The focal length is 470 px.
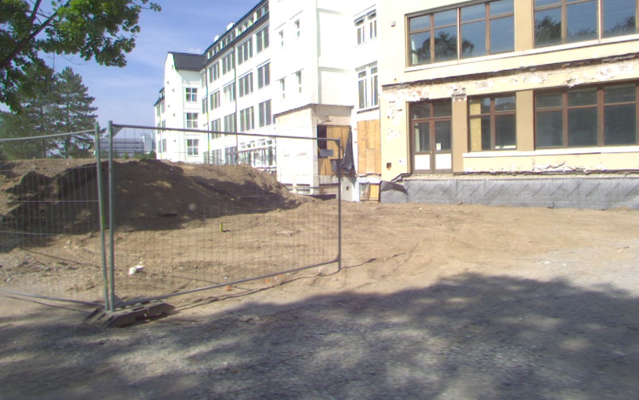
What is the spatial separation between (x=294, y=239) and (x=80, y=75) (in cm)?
7164

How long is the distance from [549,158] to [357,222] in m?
11.5

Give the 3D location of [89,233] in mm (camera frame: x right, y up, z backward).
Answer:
(-5374, -736, -11165)

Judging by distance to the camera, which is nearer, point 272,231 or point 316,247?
point 316,247

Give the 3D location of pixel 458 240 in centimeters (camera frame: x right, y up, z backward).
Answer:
(295, -83, -979)

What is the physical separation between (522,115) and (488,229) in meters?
11.1

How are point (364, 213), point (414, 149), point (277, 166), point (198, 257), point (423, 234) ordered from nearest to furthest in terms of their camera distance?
point (198, 257), point (423, 234), point (364, 213), point (414, 149), point (277, 166)

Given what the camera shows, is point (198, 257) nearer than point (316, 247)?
Yes

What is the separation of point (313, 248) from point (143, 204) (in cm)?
801

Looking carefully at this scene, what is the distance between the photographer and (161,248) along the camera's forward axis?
930 centimetres

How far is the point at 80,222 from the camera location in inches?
546

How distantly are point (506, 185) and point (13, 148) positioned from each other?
66.5 meters

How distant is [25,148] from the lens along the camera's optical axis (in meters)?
65.3

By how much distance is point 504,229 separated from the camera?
11.4 m

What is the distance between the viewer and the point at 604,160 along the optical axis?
18.5 m

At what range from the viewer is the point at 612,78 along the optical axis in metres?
18.1

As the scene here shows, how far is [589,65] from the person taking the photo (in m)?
18.7

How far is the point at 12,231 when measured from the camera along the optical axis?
39.0 ft

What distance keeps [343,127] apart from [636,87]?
69.0ft

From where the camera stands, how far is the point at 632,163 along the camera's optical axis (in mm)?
17991

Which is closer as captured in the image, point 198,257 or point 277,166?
point 198,257

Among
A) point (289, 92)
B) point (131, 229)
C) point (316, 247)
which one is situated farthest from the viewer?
point (289, 92)

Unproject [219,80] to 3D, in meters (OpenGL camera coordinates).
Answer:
(-14.15, 16.30, -66.17)
